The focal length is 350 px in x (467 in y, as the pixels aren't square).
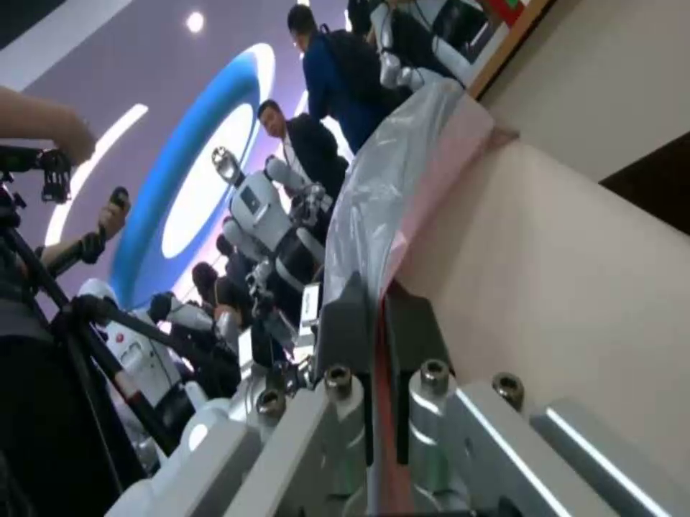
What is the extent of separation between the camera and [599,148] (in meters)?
0.39

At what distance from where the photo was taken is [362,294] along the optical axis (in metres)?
0.12

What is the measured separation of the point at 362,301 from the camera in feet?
0.39

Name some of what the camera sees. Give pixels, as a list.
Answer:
- band [439, 179]
- cream wall [560, 302]

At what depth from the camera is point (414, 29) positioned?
2.01 meters

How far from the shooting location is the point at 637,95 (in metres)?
0.33

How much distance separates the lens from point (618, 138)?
1.205 ft

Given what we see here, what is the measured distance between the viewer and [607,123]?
36.7 cm
